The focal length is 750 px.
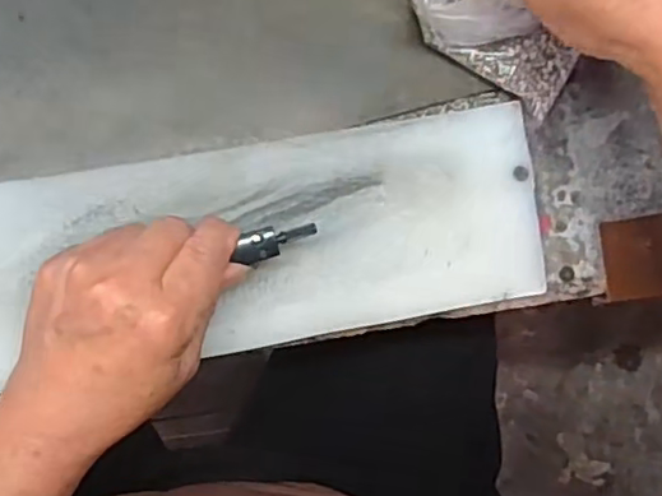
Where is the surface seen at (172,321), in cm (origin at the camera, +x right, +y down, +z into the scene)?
(-6.0, 2.8, 28.1)

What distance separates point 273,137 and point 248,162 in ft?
0.064

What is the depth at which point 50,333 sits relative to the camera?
0.291 metres

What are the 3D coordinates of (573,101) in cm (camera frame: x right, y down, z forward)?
(11.7, -7.0, 40.5)

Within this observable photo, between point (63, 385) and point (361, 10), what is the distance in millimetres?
227

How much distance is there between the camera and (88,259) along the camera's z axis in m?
0.293

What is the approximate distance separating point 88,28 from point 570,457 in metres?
0.894

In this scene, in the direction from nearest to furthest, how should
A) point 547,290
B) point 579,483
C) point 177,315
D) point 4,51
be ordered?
1. point 177,315
2. point 4,51
3. point 547,290
4. point 579,483

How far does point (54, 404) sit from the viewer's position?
285 millimetres

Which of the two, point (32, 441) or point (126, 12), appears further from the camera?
point (126, 12)

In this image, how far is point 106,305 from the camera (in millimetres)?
279

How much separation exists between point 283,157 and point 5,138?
13.0 cm

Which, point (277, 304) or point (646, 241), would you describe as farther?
point (646, 241)

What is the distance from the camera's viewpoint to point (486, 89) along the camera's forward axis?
1.289ft

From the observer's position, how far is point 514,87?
0.387 m

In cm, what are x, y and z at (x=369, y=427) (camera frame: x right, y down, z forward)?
(2.3, 11.0, 45.6)

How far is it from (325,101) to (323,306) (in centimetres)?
9.9

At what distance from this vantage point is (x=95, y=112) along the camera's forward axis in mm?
357

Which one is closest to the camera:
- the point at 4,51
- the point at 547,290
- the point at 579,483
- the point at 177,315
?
the point at 177,315

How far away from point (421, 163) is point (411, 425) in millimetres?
169

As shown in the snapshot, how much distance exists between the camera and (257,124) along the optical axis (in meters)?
0.369

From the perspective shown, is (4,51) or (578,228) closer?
(4,51)

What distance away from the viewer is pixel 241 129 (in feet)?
1.207
